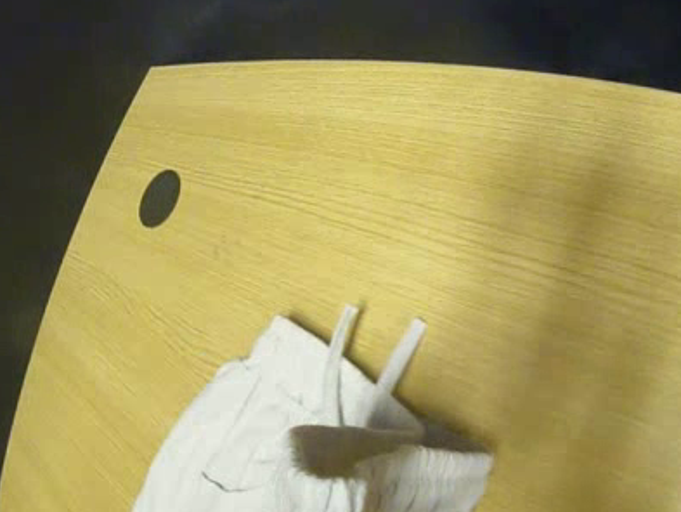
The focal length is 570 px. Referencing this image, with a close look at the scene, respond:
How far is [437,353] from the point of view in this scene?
0.285 meters

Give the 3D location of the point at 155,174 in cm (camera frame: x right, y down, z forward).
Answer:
(-17.4, -9.0, 49.9)

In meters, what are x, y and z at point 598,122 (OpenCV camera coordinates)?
(0.142, -0.085, 0.274)

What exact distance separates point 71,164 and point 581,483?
0.560 metres

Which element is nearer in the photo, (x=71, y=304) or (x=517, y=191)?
(x=517, y=191)

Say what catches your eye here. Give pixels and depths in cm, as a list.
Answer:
- trousers (248, 478): 30.8 cm

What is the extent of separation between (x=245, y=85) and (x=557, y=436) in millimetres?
399

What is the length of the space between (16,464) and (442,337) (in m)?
0.519

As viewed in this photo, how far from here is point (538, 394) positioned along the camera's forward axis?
248mm

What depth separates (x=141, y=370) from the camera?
41.4cm

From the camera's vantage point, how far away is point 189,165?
0.470 meters

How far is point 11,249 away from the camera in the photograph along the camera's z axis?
50.1cm

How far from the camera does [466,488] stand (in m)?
0.230

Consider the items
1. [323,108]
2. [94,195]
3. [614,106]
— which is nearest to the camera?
[614,106]

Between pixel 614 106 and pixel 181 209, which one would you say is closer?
pixel 614 106

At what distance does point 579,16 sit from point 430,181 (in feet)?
1.816

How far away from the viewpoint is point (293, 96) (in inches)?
16.65

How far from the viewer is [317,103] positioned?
40.4 cm
